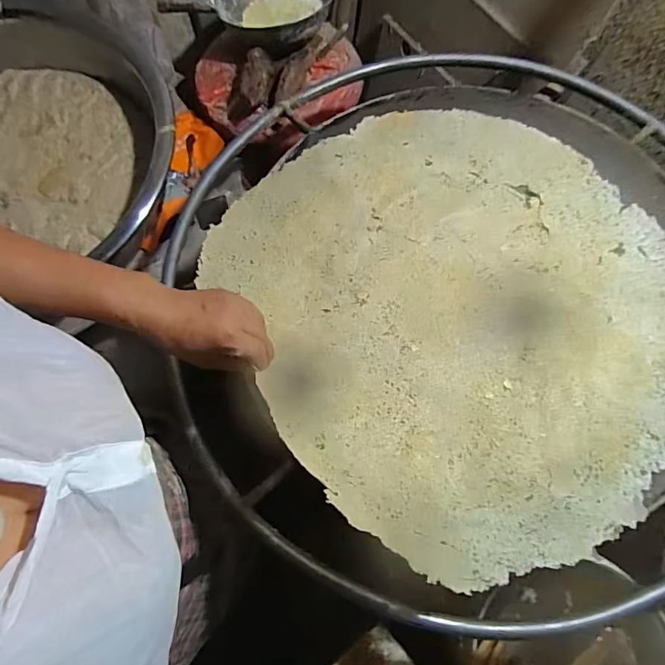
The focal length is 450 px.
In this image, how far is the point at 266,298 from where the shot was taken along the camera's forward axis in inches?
22.20

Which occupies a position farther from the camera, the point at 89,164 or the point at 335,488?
the point at 89,164

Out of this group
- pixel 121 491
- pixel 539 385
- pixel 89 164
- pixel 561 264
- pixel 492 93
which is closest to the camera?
pixel 121 491

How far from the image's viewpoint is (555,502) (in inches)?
19.91

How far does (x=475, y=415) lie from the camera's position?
21.05 inches

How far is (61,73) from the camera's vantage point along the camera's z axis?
0.862 m

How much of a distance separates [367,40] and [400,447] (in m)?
1.154

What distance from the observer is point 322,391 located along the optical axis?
1.676ft

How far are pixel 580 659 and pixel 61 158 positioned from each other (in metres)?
1.158

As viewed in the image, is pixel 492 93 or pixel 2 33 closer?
pixel 492 93

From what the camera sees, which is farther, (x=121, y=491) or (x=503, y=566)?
(x=503, y=566)

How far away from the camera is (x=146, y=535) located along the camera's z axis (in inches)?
10.52

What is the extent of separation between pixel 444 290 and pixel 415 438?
7.69 inches

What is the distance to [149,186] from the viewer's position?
675 millimetres

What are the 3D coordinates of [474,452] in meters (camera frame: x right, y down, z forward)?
(0.161, 0.138, 0.520)

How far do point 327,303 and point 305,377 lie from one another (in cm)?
11.0

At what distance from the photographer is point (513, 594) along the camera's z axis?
0.701 meters

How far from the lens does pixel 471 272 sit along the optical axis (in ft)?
1.967

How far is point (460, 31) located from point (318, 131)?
0.621 m

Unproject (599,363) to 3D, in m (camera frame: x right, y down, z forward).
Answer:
(0.323, 0.038, 0.560)

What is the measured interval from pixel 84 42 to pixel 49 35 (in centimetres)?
7.0

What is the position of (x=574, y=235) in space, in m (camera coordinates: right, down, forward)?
(0.323, -0.130, 0.621)

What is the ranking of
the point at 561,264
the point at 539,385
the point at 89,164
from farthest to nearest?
the point at 89,164 → the point at 561,264 → the point at 539,385
